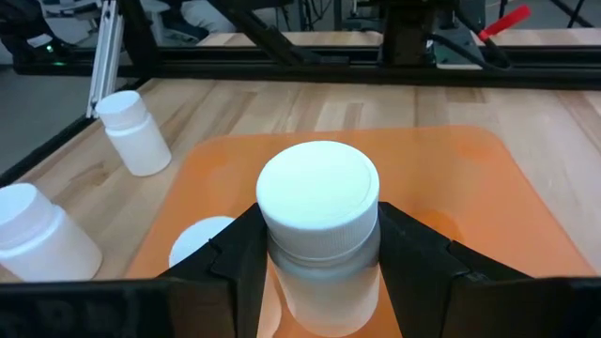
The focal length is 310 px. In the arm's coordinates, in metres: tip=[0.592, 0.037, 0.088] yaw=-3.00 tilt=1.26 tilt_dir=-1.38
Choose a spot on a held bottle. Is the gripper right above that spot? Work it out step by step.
Held bottle: at (319, 234)
Going straight down, the gripper lands at: (327, 219)
Offset right in the image: about -0.002 m
Offset up in the image: about -0.014 m
Image right, in the arm's axes = (cos(yaw), sin(yaw)) = (cos(-3.00), sin(-3.00)) = (-0.990, -0.141)
Image up, in the arm's axes = (-sin(yaw), cos(yaw)) = (0.141, -0.990)
Move = offset right * image right + offset up * image up = -0.002 * (-0.990, -0.141) + (-0.014) * (0.141, -0.990) = (0.000, 0.014) m
Goal = tip + move = (0.592, 0.037) + (0.000, 0.014) = (0.592, 0.051) m
Length of the move = sqrt(0.000^2 + 0.014^2) = 0.014 m
Lined up (within 0.02 m)? 0.014 < 0.02, so yes
